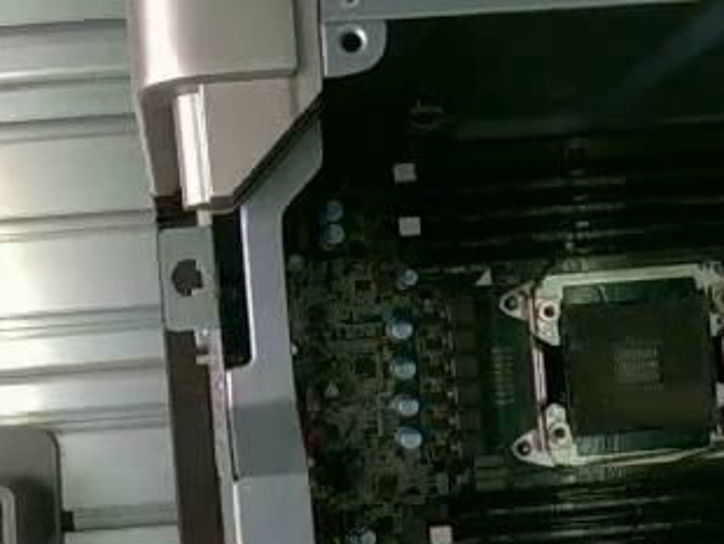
At what distance from the camera does the spot at <489, 540> appear?
Roughly 0.355 m
The spot at <33, 330> from the spot at <365, 136>, distance?
Roughly 0.149 m
For the log: distance between the spot at <225, 232> and the spot at <169, 283>?
Roughly 0.018 m
depth of the spot at <225, 232>
Roughly 0.221 m
camera to the spot at <33, 330> distance pls
Roughly 0.355 m
Is the spot at <169, 283> nearer the camera than the spot at <59, 388> is?
Yes
